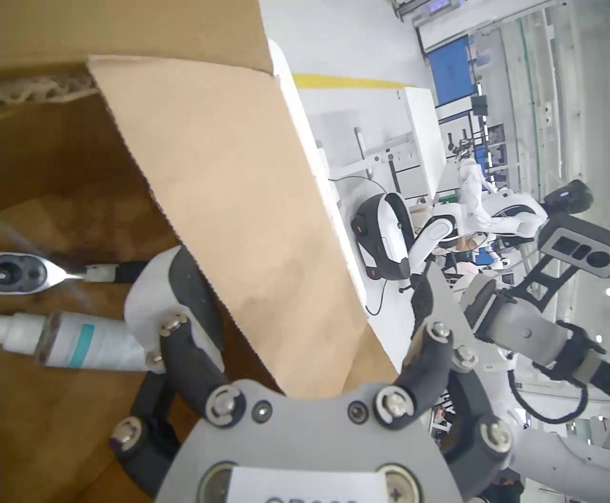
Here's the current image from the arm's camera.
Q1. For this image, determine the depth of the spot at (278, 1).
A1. 145.0 cm

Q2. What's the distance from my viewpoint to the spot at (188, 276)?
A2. 9.3 cm

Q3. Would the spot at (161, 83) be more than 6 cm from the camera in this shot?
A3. Yep

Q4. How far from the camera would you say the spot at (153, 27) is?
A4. 9.5 cm

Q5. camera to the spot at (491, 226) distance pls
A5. 125.6 cm

